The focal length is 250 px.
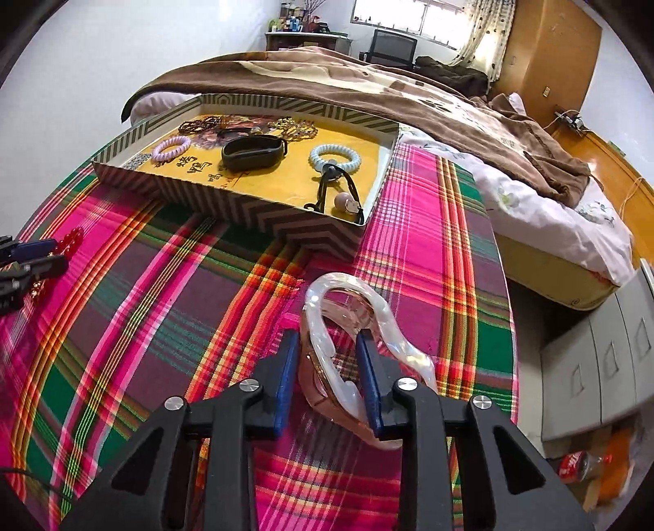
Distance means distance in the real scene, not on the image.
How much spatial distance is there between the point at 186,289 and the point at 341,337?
0.102 meters

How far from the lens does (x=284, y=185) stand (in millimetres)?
212

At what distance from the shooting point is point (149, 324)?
0.127 m

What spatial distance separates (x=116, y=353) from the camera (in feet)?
0.361

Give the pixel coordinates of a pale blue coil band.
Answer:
(335, 157)

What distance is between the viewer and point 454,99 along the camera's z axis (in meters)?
1.111

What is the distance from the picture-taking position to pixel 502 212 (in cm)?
44.7

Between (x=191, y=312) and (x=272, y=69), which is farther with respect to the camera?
(x=272, y=69)

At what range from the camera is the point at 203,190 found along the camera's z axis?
0.516ft

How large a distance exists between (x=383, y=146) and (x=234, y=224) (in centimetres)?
22.3

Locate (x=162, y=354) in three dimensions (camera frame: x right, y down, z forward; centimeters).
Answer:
(-9.3, 4.7, 11.8)

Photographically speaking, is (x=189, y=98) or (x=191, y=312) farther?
(x=189, y=98)

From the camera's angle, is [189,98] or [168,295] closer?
[168,295]

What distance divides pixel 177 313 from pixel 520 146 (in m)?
1.330

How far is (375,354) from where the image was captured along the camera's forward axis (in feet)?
0.316

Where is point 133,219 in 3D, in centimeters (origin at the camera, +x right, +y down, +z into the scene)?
(-17.2, -4.9, 17.5)

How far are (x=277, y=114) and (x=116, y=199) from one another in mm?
251

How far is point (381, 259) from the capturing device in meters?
0.179
